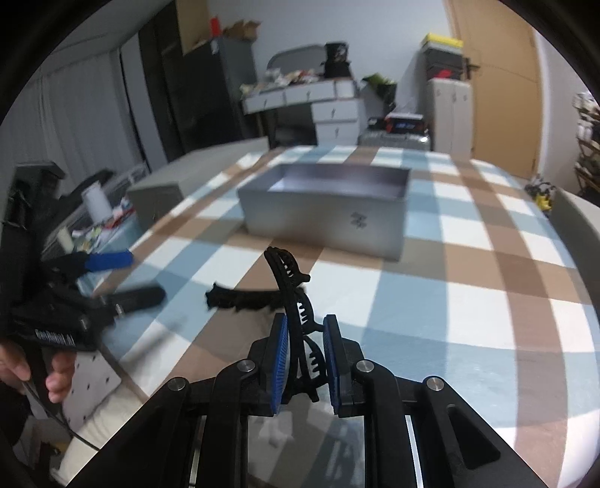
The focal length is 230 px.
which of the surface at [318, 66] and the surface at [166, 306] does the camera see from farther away the surface at [318, 66]
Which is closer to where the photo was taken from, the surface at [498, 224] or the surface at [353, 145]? the surface at [498, 224]
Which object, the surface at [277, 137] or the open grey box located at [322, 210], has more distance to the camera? the surface at [277, 137]
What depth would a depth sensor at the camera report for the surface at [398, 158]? 47 centimetres
